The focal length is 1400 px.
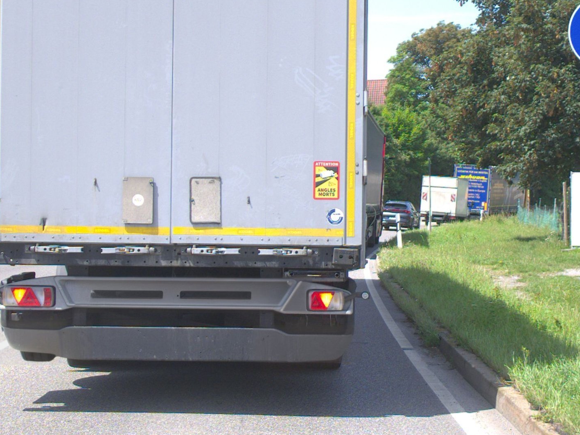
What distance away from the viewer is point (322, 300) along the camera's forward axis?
9.31 metres

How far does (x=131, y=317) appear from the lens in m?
9.40

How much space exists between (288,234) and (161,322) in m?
1.41

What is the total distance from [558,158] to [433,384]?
25468mm

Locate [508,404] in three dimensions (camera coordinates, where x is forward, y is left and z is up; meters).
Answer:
(9.76, -1.51, -1.29)

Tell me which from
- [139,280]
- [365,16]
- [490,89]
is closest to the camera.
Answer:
[365,16]

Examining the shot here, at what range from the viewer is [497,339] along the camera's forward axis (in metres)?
12.3

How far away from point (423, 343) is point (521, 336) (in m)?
1.93

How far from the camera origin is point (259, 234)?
29.9ft

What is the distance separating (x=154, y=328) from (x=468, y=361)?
318 cm

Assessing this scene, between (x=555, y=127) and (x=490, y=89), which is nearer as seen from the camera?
(x=555, y=127)

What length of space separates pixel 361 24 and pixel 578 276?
17337 mm

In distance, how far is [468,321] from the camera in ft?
46.3

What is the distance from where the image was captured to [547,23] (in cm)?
3665

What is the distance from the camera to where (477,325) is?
13725 mm

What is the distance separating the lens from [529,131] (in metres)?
37.2

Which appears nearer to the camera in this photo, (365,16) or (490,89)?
(365,16)

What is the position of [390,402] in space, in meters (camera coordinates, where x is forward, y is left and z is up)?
(10.20, -0.73, -1.34)

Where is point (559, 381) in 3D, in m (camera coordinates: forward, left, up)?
(9.29, -1.78, -1.07)

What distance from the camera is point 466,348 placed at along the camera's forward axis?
12.6m

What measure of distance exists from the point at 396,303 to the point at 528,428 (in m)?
11.1

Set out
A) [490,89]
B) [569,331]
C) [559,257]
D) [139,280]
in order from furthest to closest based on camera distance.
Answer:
[490,89], [559,257], [569,331], [139,280]

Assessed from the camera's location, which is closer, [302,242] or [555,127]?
[302,242]
